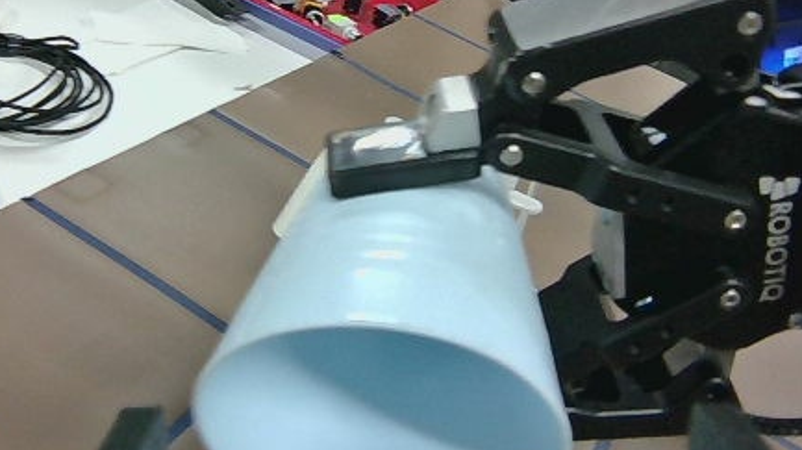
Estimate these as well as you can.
Is the gripper more to the left than the white cup @ (378, 397) is?
no
How far must I push the gripper forward so the fingertips line up with the white cup @ (378, 397)?
7.0cm
